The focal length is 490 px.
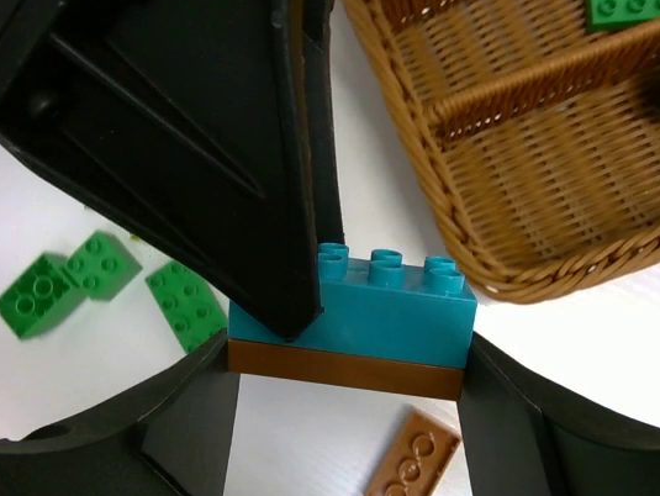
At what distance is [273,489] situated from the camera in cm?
28.6

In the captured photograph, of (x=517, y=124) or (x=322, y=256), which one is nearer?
(x=322, y=256)

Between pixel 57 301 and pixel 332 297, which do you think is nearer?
pixel 332 297

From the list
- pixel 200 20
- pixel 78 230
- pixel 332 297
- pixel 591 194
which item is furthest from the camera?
pixel 78 230

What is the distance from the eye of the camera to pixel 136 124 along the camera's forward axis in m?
0.104

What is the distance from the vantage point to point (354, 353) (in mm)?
126

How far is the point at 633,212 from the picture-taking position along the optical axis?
265 millimetres

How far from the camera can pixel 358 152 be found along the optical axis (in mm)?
306

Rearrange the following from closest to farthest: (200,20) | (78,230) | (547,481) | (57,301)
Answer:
(547,481), (200,20), (57,301), (78,230)

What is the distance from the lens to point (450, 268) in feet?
0.427

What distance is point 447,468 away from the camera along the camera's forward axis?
271mm

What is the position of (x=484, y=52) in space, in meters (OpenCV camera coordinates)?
(0.094, -0.119, 0.296)

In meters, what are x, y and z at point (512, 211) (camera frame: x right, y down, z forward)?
(0.106, -0.021, 0.278)

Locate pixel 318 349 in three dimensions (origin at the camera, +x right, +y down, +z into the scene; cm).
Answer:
(-0.3, 2.7, 12.6)

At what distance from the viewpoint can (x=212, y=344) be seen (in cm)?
12.9

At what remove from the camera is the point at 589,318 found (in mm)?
270

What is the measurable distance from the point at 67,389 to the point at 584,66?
0.356 meters

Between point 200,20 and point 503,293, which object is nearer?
point 200,20

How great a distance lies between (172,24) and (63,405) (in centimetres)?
29.6

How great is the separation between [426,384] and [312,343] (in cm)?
3.2

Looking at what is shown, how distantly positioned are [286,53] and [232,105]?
0.65 inches

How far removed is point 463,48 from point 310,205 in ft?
0.772
